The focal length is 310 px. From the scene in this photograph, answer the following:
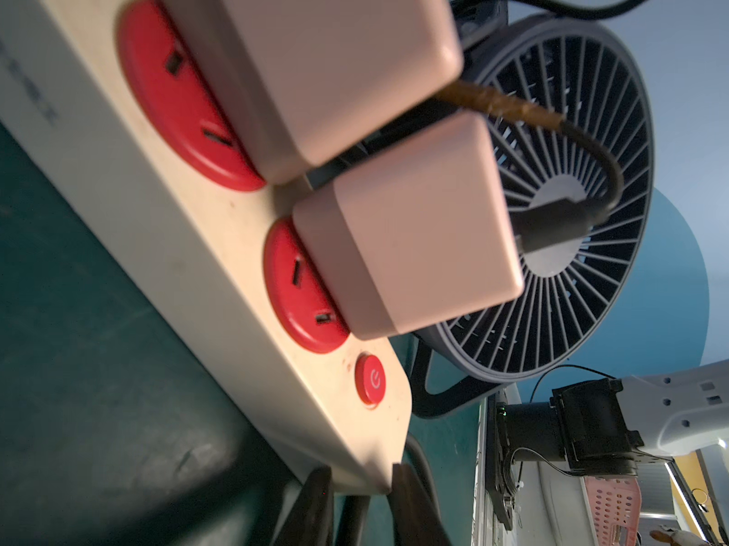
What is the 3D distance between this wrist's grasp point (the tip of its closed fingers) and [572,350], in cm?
11.3

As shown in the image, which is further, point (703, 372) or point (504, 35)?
point (703, 372)

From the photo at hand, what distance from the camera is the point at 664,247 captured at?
49.0 cm

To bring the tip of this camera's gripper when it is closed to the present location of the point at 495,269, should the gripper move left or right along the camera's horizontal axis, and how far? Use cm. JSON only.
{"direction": "right", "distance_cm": 2.7}

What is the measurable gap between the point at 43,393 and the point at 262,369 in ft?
0.124

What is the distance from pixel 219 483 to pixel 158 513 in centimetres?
1.4

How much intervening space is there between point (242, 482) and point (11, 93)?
0.297ft

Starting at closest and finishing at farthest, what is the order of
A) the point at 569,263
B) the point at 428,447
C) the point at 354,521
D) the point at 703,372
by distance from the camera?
the point at 354,521
the point at 569,263
the point at 428,447
the point at 703,372

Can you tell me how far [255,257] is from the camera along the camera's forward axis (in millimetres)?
67

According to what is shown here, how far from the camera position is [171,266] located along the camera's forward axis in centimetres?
6.3

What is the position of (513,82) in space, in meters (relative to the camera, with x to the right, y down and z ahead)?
(0.045, -0.054, 0.094)

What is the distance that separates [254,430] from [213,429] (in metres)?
0.013

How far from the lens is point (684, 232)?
474 millimetres

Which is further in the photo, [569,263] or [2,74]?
[569,263]

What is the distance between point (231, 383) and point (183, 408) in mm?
12

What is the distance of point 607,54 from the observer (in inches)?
3.94

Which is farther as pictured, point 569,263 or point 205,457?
point 569,263

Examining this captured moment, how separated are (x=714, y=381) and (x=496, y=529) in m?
0.223

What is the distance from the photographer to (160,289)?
0.067 m

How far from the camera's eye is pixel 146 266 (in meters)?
0.064

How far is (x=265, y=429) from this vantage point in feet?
0.283

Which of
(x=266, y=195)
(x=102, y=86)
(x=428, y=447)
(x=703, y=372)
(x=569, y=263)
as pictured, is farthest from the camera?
(x=703, y=372)

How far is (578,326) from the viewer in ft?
0.477

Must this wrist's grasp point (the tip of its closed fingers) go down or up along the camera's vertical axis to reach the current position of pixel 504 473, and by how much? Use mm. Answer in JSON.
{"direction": "down", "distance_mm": 139}

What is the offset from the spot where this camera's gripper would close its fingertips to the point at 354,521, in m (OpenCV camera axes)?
(-0.004, 0.023, 0.005)

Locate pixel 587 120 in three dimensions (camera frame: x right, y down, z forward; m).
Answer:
(0.080, -0.051, 0.112)

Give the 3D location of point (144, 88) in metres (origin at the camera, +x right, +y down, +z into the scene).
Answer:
(-0.036, -0.028, 0.051)
